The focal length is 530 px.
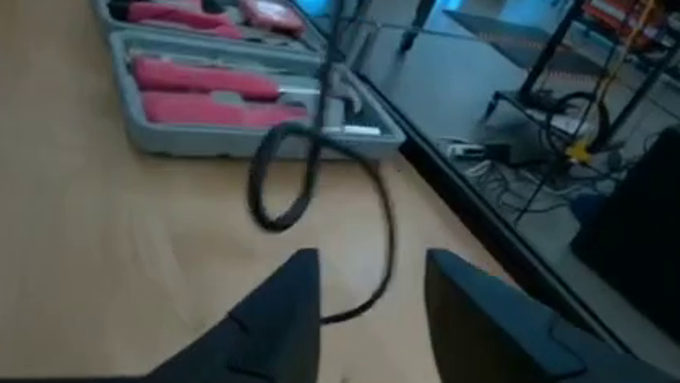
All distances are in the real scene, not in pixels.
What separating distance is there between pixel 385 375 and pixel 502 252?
15.0 centimetres

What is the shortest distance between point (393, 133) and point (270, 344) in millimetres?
350

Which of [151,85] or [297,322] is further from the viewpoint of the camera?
[151,85]

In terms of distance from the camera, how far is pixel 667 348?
5.773ft

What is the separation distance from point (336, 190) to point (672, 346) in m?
1.867

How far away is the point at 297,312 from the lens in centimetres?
7.5

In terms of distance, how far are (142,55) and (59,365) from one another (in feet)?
0.749

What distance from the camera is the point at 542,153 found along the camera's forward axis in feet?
8.488

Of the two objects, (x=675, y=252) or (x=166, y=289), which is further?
(x=675, y=252)

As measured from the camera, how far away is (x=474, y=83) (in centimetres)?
308.1

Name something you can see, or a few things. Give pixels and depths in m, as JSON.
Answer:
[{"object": "grey tray", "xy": [184, 142], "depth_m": 0.313}]

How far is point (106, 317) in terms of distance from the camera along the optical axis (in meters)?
0.225

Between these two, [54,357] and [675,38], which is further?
[675,38]

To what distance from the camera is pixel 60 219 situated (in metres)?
0.256

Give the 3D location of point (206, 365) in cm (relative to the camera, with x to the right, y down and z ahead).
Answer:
(-1.5, 2.0, 6.0)

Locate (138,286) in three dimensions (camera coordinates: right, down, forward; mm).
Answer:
(-94, 44, 244)

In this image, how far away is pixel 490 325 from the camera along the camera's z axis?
0.241 ft

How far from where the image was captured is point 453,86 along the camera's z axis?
291.9 centimetres
